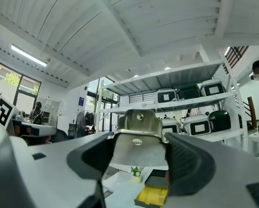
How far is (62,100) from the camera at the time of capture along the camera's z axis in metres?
3.43

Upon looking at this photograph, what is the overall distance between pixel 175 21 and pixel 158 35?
1.474 feet

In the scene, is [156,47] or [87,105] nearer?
[156,47]

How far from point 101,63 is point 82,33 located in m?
1.04

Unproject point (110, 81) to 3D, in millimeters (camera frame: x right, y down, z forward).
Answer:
(-1496, -1632, 6122)

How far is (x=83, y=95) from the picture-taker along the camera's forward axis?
448.9 cm

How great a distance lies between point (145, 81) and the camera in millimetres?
1247

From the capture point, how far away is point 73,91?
395.7 cm

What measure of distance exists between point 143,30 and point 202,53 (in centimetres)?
133.2

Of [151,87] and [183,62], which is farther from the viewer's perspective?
[183,62]

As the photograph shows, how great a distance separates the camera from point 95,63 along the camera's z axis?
2315 mm

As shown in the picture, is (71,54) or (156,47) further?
(71,54)

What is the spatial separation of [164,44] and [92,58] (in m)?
1.96

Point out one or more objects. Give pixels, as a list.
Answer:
- container [153,196]
- plant [136,173]

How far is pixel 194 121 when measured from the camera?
833mm

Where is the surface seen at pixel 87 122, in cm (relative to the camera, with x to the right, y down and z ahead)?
(-226.4, 100.6, 433.2)

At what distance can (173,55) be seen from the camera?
1.53m

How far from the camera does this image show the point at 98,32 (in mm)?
1312
